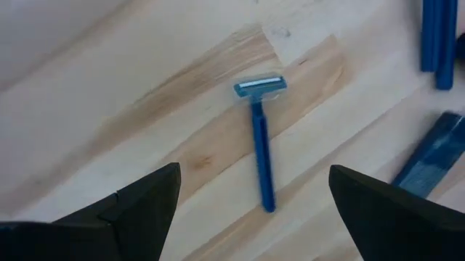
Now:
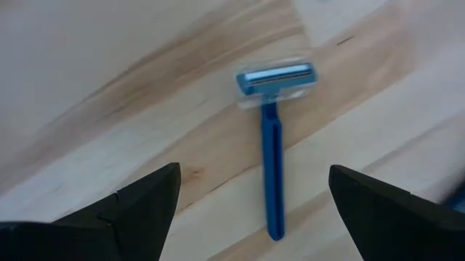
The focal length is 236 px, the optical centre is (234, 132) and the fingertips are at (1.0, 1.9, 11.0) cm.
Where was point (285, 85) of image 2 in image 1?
[267, 91]
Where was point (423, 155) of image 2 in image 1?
[373, 140]
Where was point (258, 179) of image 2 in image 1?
[252, 164]
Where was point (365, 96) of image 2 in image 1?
[322, 98]
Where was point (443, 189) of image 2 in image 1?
[393, 167]
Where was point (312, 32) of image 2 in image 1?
[281, 57]
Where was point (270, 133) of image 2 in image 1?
[258, 126]
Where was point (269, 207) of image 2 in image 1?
[262, 187]
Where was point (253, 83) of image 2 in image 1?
[245, 89]
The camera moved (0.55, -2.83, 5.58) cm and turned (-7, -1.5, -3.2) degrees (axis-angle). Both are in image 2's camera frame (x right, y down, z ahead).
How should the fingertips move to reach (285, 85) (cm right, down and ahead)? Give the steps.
In image 1: (267, 91)
Lens distortion: small
With the camera's turn undone = (267, 91) rotated by (7, 1.5, 3.2) degrees = (278, 62)
Parallax in y = 62 - 85 = -23 px
Pixels from centre = 62 - 132 = -70 px
Depth = (focal length × move down - pixels from centre × move ahead) / parallax = (236 × (-2.83) - (-70) × 5.58) / (-23) = (-667.88 - (-390.6)) / (-23) = -277.28 / (-23) = 12.1 cm
Right of the camera = (x - centre x) × depth / focal length = (285 - 234) × 12.1 / 236 = 2.6 cm
Down from the camera = (y - centre y) × depth / focal length = (85 - 132) × 12.1 / 236 = -2.4 cm
Offset = (right, down, depth) - fingertips = (2.6, -2.4, 12.1) - (1.0, 1.9, 11.0) = (1.6, -4.3, 1.1) cm
Is that point where the fingertips would close? no
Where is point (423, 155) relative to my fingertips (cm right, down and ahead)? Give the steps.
In image 1: (373, 140)
Lens distortion: small
With the camera's turn undone = (373, 140) rotated by (7, 1.5, 3.2) degrees = (382, 119)
Parallax in x = 382 - 423 = -41 px
Pixels from centre = 382 - 234 = 148 px
Depth = (focal length × move right - pixels from centre × move ahead) / parallax = (236 × 0.55 - 148 × 5.58) / (-41) = (129.8 - 825.84) / (-41) = -696.04 / (-41) = 17.0 cm
Right of the camera ≈ 13.8 cm
Down from the camera ≈ 1.7 cm
Offset = (right, down, depth) - fingertips = (13.8, 1.7, 17.0) - (1.0, 1.9, 11.0) = (12.8, -0.2, 6.0) cm
Is that point where the fingertips would close? no
